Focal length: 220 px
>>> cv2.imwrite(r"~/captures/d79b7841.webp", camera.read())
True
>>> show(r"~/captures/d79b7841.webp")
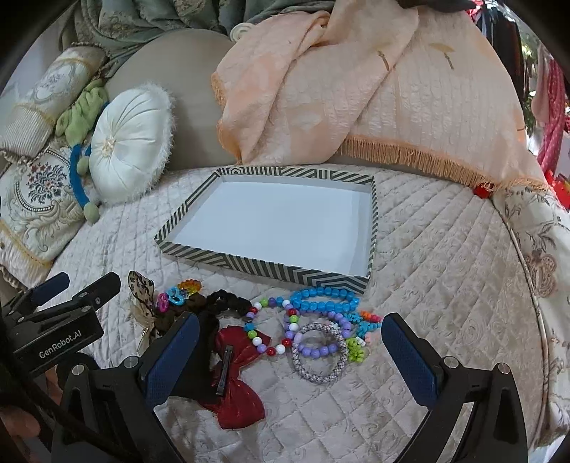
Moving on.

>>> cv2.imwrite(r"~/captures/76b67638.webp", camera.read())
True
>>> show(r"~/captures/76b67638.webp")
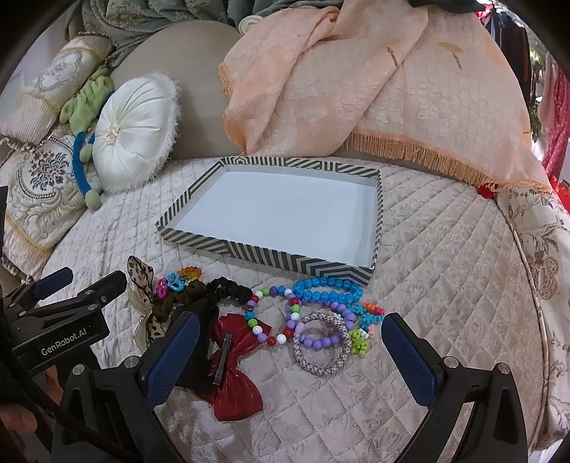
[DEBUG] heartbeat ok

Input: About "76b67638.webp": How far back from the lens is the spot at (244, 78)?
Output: approx. 38.3 cm
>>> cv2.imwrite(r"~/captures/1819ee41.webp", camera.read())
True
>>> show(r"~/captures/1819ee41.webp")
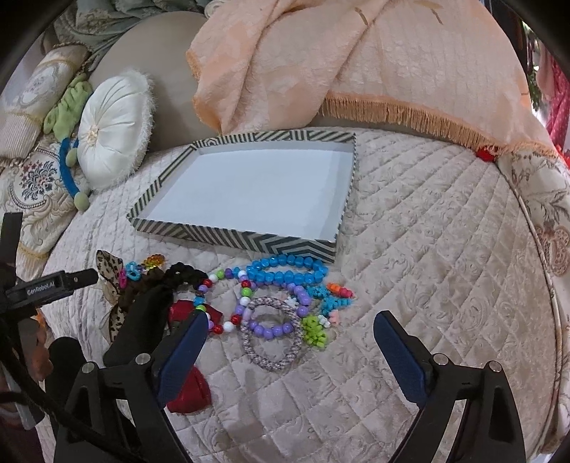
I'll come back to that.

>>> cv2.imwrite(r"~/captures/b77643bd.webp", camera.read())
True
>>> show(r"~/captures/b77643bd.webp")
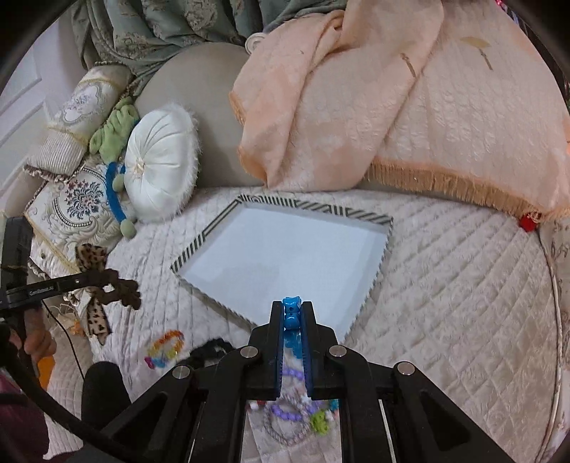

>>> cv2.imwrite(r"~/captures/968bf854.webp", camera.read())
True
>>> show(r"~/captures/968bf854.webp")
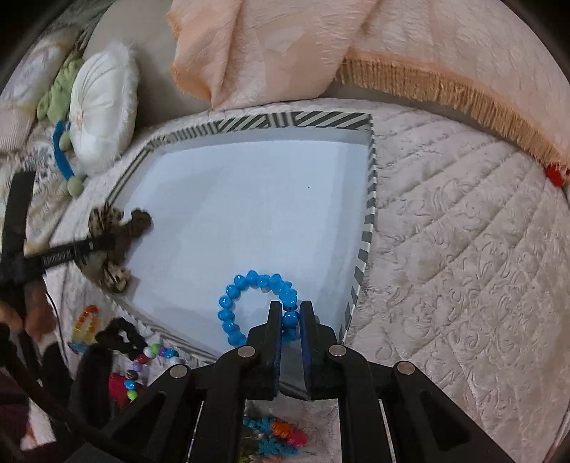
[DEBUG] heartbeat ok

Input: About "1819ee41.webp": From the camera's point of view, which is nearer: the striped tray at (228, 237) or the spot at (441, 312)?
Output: the spot at (441, 312)
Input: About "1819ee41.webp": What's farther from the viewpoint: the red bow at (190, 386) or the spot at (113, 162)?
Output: the spot at (113, 162)
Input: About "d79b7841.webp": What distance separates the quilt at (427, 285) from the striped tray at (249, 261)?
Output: approx. 23.3 cm
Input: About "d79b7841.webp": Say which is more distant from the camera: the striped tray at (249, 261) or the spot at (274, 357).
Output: the striped tray at (249, 261)
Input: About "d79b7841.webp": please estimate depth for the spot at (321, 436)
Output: approx. 14.7 cm
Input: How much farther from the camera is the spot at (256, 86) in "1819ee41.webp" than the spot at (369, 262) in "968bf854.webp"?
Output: 22.7 cm
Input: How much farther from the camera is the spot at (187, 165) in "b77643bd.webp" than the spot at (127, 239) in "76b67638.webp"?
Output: 16.0 cm
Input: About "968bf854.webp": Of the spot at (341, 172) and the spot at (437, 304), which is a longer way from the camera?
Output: the spot at (341, 172)
